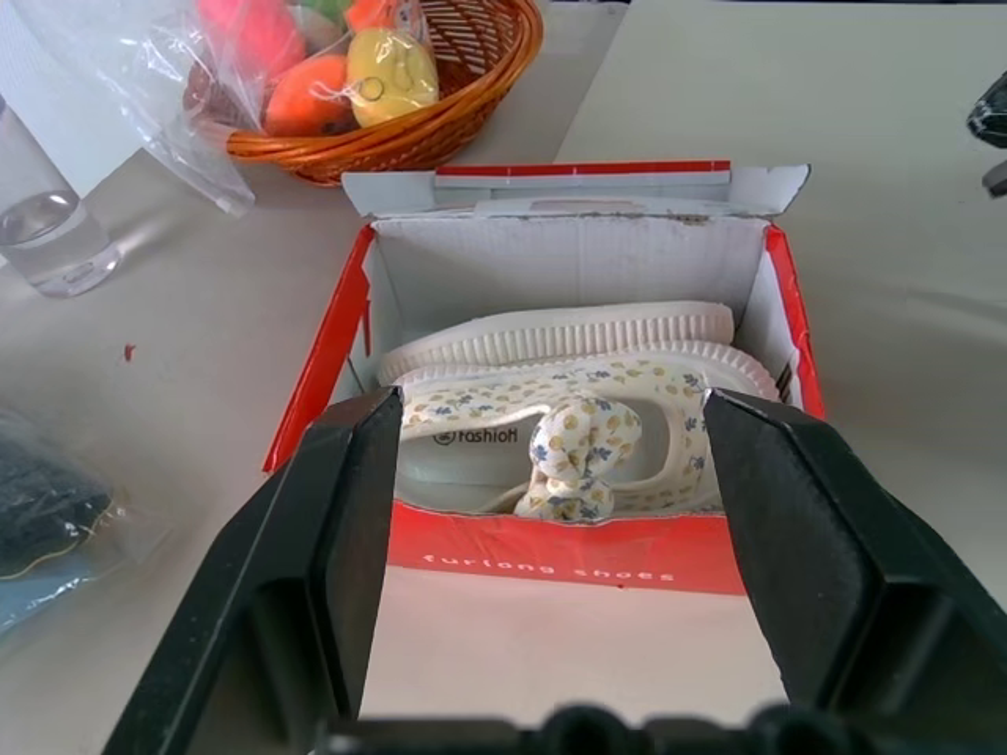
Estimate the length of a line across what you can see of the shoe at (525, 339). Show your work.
Physical span ≈ 15.1 cm
Opposite edges: (386, 356), (732, 314)
Span in the image = √((732 − 386)² + (356 − 314)²) = 349 px
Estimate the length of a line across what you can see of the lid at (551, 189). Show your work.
Physical span ≈ 20.7 cm
Opposite edges: (345, 190), (800, 188)
Span in the image = √((800 − 345)² + (190 − 188)²) = 455 px
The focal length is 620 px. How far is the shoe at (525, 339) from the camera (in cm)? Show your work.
Depth = focal length × physical span / span in the image = 620 × 15.1 / 349 = 26.8 cm
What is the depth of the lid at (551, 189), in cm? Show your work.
Depth = focal length × physical span / span in the image = 620 × 20.7 / 455 = 28.2 cm
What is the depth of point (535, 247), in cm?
28.6
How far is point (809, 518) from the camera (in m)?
0.07
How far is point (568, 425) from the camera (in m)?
0.21
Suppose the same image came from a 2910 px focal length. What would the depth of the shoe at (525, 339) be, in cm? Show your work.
Depth = focal length × physical span / span in the image = 2910 × 15.1 / 349 = 125.9 cm
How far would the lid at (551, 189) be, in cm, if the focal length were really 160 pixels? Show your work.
Depth = focal length × physical span / span in the image = 160 × 20.7 / 455 = 7.3 cm
